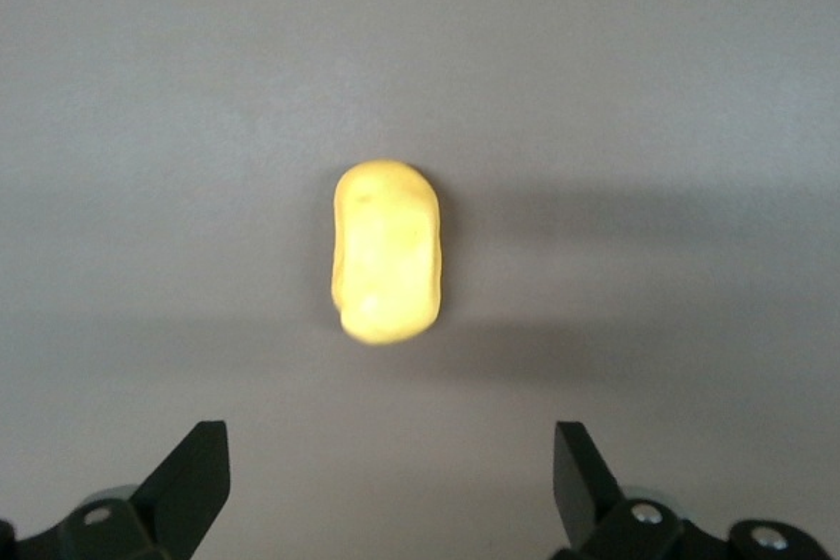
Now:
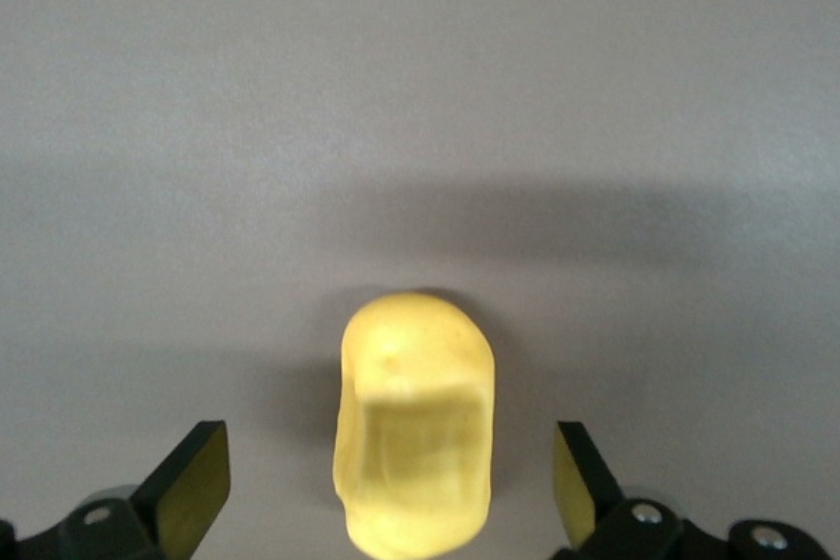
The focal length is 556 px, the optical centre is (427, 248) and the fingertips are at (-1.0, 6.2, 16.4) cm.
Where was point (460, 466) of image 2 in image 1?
[413, 272]
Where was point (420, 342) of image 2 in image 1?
[384, 183]
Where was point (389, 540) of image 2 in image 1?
[372, 320]
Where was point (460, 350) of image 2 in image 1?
[412, 189]
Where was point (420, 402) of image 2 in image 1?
[384, 221]
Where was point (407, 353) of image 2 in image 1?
[376, 191]
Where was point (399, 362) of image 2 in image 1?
[370, 197]
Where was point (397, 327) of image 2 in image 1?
[369, 176]
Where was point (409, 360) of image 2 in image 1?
[376, 196]
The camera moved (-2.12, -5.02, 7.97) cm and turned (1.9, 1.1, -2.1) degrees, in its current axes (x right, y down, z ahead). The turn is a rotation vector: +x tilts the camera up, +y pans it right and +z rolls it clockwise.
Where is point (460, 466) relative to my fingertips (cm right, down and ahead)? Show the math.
In image 1: (413, 272)
Lens distortion: small
With the camera's turn undone = (413, 272) rotated by (-1.9, -1.1, 2.1) degrees = (401, 290)
Parallax in y = 290 - 466 = -176 px
Pixels from centre = 290 - 248 = 42 px
Depth = (focal length * move down - pixels from centre * move ahead) / parallax = (556 * (-5.02) - 42 * 7.97) / (-176) = (-2791.12 - 334.74) / (-176) = -3125.86 / (-176) = 17.8 cm
Right of the camera = (x - centre x) * depth / focal length = (460 - 427) * 17.8 / 556 = 1.1 cm
Down from the camera = (y - centre y) * depth / focal length = (466 - 248) * 17.8 / 556 = 7.0 cm
Offset = (right, down, depth) - fingertips = (1.1, 7.0, 17.8) - (-1.0, 6.2, 16.4) = (2.1, 0.8, 1.4) cm
Between the fingers? maybe
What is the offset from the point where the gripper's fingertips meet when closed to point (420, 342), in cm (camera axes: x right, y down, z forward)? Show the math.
In image 1: (384, 183)
Lens distortion: small
With the camera's turn undone = (384, 183) rotated by (-1.9, -1.1, 2.1) degrees = (375, 200)
Parallax in y = 200 - 342 = -142 px
Pixels from centre = 200 - 248 = -48 px
Depth = (focal length * move down - pixels from centre * move ahead) / parallax = (556 * (-5.02) - (-48) * 7.97) / (-142) = (-2791.12 - (-382.56)) / (-142) = -2408.56 / (-142) = 17.0 cm
Right of the camera = (x - centre x) * depth / focal length = (420 - 427) * 17.0 / 556 = -0.2 cm
Down from the camera = (y - centre y) * depth / focal length = (342 - 248) * 17.0 / 556 = 2.9 cm
Offset = (right, down, depth) - fingertips = (-0.2, 2.9, 17.0) - (-1.0, 6.2, 16.4) = (0.8, -3.3, 0.6) cm
Between the fingers? no
